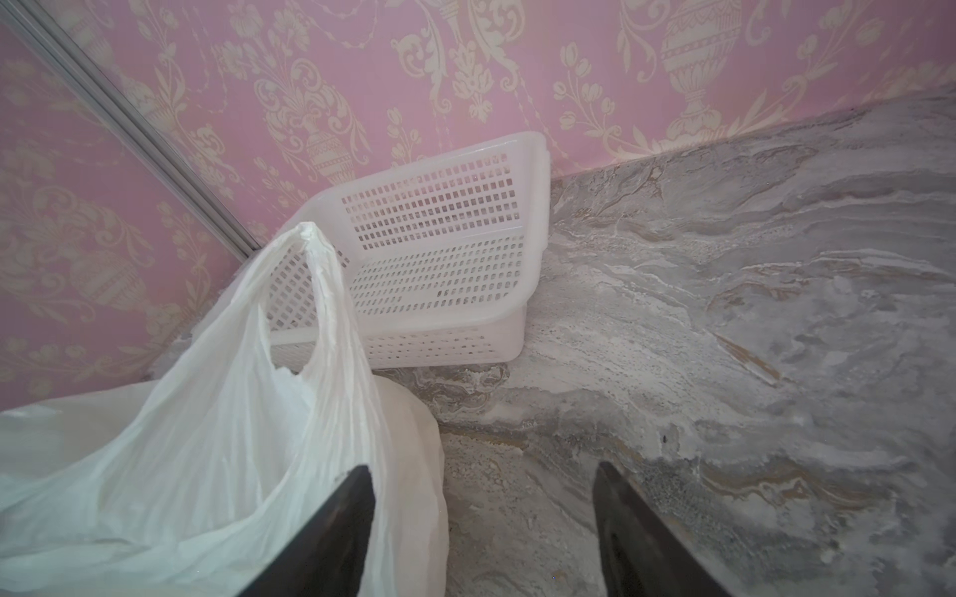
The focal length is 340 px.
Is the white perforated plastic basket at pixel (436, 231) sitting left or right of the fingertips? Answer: Left.
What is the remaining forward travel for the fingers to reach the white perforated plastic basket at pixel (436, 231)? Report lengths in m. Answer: 0.405 metres.
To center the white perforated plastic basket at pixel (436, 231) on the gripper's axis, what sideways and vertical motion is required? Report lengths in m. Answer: 0.058 metres left, 0.058 metres down.
